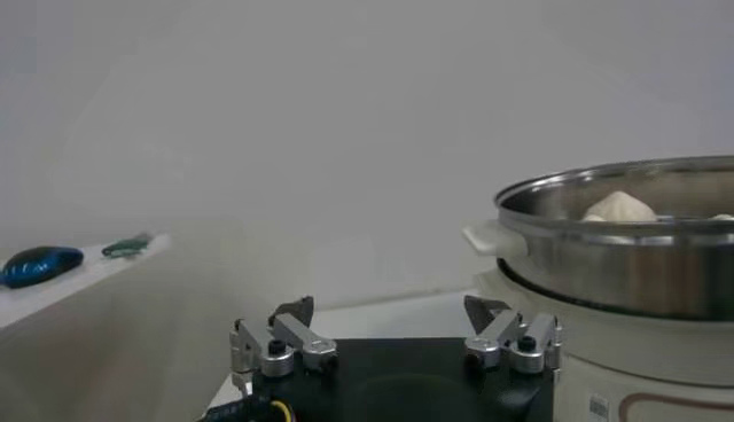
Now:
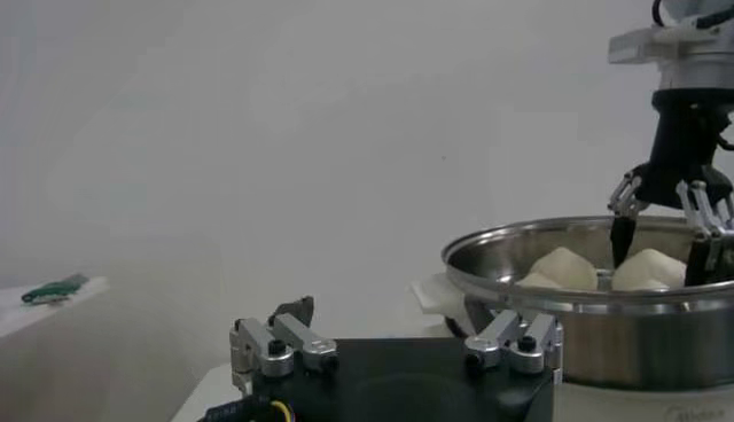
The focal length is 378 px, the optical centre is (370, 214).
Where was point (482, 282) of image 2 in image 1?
[538, 221]
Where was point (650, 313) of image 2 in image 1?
[722, 242]
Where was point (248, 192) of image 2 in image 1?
[295, 150]
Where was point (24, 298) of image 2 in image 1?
[104, 252]
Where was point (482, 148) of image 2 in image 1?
[530, 96]
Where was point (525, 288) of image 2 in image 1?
[584, 223]
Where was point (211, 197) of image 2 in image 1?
[261, 156]
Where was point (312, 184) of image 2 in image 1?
[357, 140]
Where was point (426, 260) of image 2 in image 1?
[471, 214]
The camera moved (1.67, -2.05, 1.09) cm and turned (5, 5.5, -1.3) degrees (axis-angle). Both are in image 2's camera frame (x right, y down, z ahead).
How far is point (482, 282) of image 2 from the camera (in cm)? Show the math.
In image 1: (538, 221)
Lens distortion: small
Without the rotation = (538, 221) rotated by (-5, -5.5, 1.3) degrees = (496, 257)
Shift in y = 257 − 282 = -25 px
Pixels from centre = 257 − 214 = 43 px
Depth = (focal length × move down − pixels from centre × move ahead) ÷ shift = (378 × (-2.05) − 43 × 1.09) ÷ (-25) = (-774.9 − 46.87) ÷ (-25) = -821.77 ÷ (-25) = 32.9 cm
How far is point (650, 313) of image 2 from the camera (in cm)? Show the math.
In image 1: (722, 242)
Lens distortion: small
Without the rotation = (722, 242) rotated by (-5, -5.5, 1.3) degrees = (662, 279)
Shift in y = 279 − 313 = -34 px
Pixels from centre = 279 − 214 = 65 px
Depth = (focal length × move down − pixels from centre × move ahead) ÷ shift = (378 × (-2.05) − 65 × 1.09) ÷ (-34) = (-774.9 − 70.85) ÷ (-34) = -845.75 ÷ (-34) = 24.9 cm
